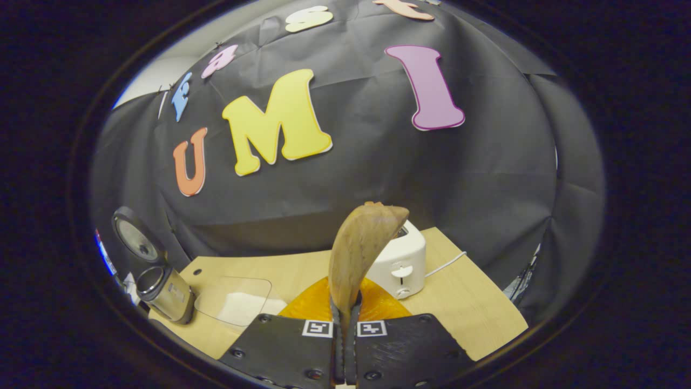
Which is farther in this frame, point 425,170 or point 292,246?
point 292,246

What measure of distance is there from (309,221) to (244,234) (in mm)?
295

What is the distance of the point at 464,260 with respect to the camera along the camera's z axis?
0.385 metres

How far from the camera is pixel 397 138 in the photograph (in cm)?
40.5

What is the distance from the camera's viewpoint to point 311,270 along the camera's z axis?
508mm

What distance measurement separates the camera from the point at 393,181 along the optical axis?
18.41 inches

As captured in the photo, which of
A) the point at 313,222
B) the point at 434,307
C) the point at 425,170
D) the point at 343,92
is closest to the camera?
the point at 434,307

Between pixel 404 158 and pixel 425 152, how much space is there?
0.065 m

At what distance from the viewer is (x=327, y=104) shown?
15.47 inches

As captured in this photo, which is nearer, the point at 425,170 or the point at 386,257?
the point at 386,257

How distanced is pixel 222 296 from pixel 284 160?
21.23 inches

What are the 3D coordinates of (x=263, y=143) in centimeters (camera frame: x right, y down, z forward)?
(-23.6, -22.9, 46.3)

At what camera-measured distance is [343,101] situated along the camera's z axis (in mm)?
385

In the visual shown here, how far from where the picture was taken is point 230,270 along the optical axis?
0.577m

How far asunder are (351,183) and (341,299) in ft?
1.358

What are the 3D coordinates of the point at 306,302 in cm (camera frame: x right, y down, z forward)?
(-2.2, 6.3, 9.3)

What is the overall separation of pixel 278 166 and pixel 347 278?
18.97 inches

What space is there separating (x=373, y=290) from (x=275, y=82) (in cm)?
62.4

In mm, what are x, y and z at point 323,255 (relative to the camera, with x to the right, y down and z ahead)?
(-65, 170, 586)

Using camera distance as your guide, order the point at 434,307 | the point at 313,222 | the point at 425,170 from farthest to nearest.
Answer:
the point at 313,222
the point at 425,170
the point at 434,307

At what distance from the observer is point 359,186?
0.479m

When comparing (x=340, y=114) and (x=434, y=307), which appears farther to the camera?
(x=340, y=114)

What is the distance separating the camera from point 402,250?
11.39 inches
